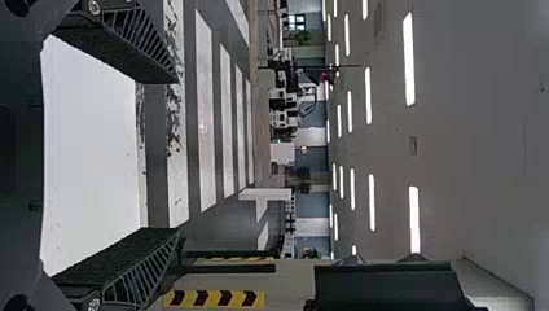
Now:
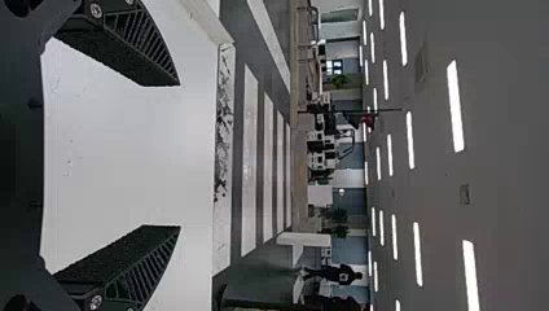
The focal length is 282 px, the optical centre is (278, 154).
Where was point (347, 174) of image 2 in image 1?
[310, 133]
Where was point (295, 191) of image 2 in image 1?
[257, 149]
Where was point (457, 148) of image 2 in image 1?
[409, 102]
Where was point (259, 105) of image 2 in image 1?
[214, 58]
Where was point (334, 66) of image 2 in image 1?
[297, 21]
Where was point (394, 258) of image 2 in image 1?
[352, 208]
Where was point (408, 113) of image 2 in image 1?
[367, 69]
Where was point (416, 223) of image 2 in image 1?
[371, 175]
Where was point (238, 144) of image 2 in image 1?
[192, 98]
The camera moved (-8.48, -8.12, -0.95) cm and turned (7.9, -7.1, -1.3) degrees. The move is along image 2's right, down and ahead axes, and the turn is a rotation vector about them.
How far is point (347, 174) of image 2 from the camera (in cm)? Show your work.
Same point in image 1: (310, 133)
Lens distortion: small
Without the rotation = (310, 133) rotated by (-7.9, 7.1, 1.3) degrees = (346, 173)
Disparity in x = 346 − 347 = -1 px, too small to triangulate
Estimated depth ≈ 1319.1 cm
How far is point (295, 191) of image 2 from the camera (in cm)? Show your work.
Same point in image 1: (257, 149)
Lens distortion: small
Without the rotation = (257, 149) rotated by (-7.9, 7.1, 1.3) degrees = (292, 188)
Disparity in x = 292 − 295 = -3 px, too small to triangulate
Estimated depth ≈ 705.1 cm
